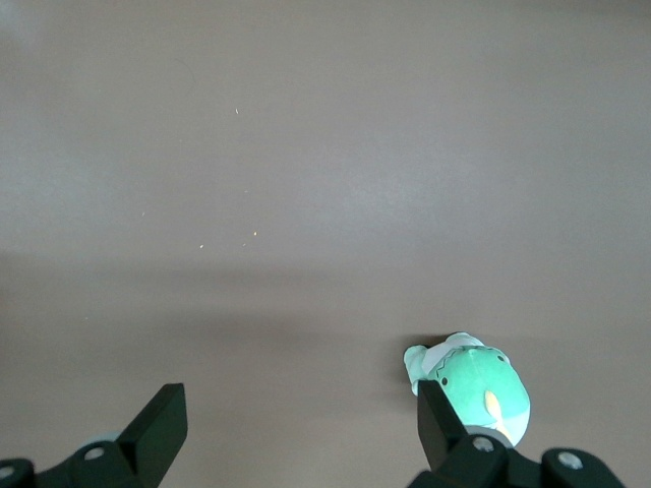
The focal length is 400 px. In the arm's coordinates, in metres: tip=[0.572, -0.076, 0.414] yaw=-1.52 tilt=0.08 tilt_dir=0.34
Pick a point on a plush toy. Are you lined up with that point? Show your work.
Plush toy: pixel (478, 378)
Spot straight below the gripper: (324, 275)
Gap right in the image ≈ 0.163 m
Gap up in the image ≈ -0.089 m
Image right, in the arm's axes = (cos(yaw), sin(yaw)) = (cos(-1.52), sin(-1.52)) = (0.051, -0.999)
Image up, in the arm's axes = (-sin(yaw), cos(yaw)) = (0.999, 0.051)
Move = gap right · image right + gap up · image up = 0.163 · (0.051, -0.999) + (-0.089) · (0.999, 0.051) = (-0.081, -0.167) m
New position = tip + move = (0.572, -0.076) + (-0.081, -0.167) = (0.491, -0.243) m
Length of the move = √((-0.081)² + (-0.167)²) = 0.186 m
Lined up (within 0.02 m)? 0.186 ≥ 0.02, so no
